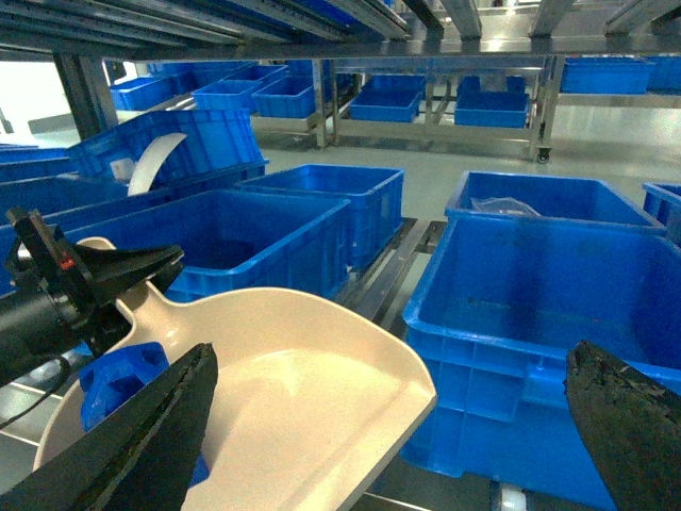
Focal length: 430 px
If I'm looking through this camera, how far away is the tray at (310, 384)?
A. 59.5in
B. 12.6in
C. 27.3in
B
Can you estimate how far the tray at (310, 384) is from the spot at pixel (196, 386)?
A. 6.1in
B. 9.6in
B
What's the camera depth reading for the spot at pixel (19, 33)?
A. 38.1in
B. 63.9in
A
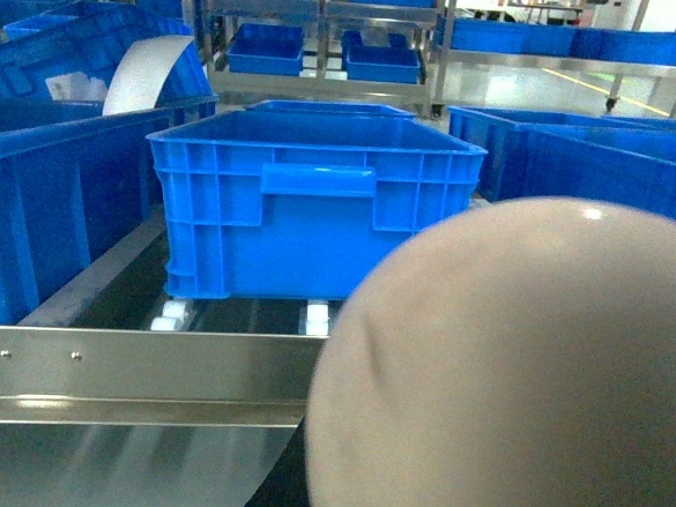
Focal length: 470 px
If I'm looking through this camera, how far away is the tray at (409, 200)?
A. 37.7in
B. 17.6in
B
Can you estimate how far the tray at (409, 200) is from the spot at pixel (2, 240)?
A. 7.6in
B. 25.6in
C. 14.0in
C
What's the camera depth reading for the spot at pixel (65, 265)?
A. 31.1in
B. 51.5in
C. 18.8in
C
